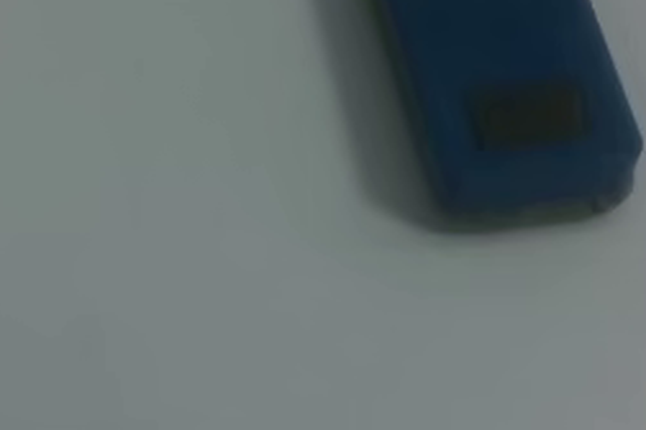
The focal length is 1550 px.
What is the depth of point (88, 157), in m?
0.436
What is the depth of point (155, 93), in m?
0.447
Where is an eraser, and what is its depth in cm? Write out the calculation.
Location: (493, 42)
Edge pixels: (394, 71), (592, 10)
Apparent size = √((592 - 394)² + (71 - 10)²) = 207 px
Real size ≈ 5.8 cm
Distance = focal length × real size / apparent size = 1550 × 5.8 / 207 = 43.4 cm
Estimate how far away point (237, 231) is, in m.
0.426
